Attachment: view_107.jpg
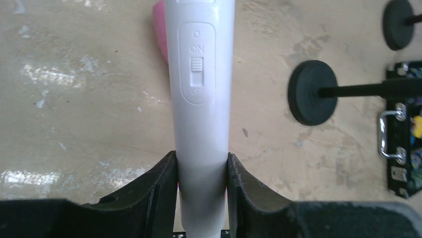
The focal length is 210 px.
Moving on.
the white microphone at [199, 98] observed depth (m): 0.10
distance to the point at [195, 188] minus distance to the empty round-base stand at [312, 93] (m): -0.22
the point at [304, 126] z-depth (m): 0.36
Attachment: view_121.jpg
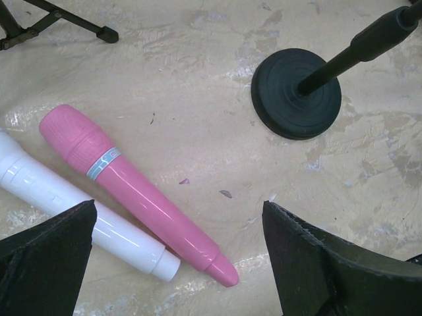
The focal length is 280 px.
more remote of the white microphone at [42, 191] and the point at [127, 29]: point at [127, 29]
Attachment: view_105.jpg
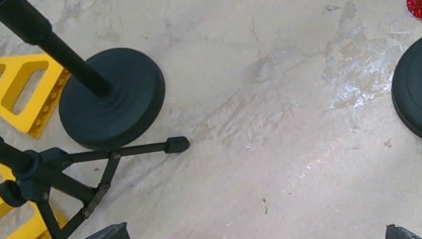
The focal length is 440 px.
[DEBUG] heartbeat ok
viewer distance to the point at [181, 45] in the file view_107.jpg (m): 0.10
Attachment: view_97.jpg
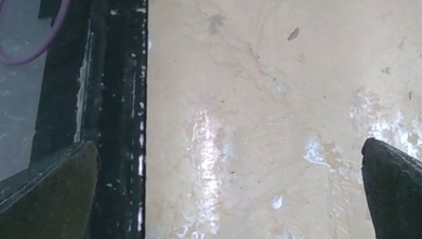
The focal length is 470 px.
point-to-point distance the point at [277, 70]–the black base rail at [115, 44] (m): 0.17
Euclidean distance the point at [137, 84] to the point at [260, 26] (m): 0.13
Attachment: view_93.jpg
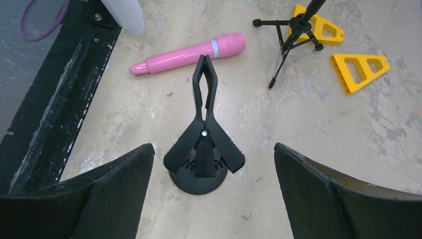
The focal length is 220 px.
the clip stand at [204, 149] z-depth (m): 0.14
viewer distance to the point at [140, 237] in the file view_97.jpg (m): 0.38
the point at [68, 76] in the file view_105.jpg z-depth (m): 0.49
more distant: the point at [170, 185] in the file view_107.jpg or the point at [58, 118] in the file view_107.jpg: point at [58, 118] in the file view_107.jpg
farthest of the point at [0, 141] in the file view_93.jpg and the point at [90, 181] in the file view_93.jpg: point at [0, 141] in the file view_93.jpg
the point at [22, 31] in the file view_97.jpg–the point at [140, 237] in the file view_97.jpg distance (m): 0.28
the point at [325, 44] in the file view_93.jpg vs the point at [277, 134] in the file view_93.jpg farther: point at [325, 44] in the file view_93.jpg
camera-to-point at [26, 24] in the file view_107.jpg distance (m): 0.19
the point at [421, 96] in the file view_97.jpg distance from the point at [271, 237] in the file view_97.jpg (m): 0.16
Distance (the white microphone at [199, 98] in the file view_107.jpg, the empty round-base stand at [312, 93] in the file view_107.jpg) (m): 0.29
